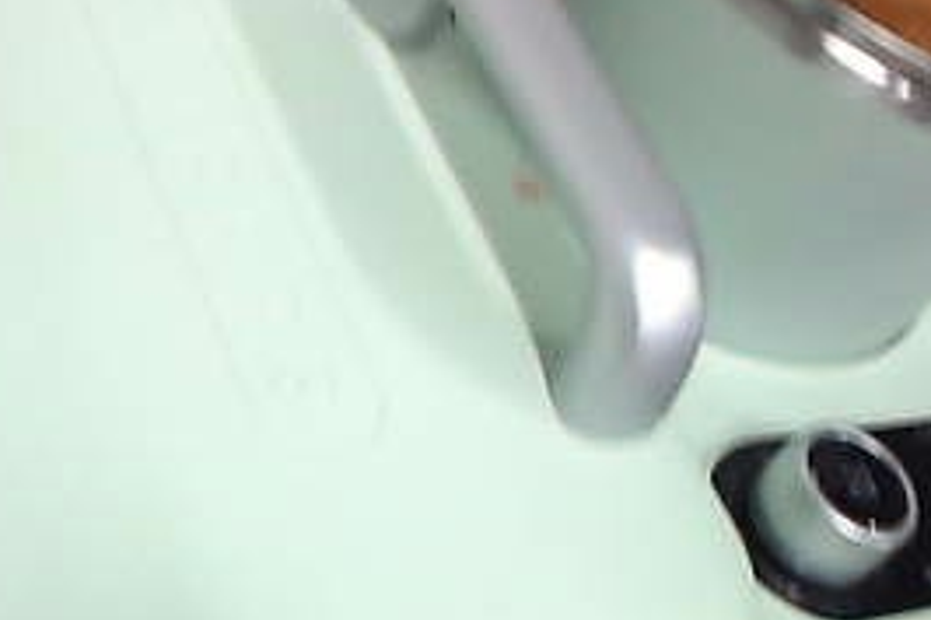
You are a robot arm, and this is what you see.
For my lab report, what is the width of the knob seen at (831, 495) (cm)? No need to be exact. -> 3 cm
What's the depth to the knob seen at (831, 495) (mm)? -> 349 mm
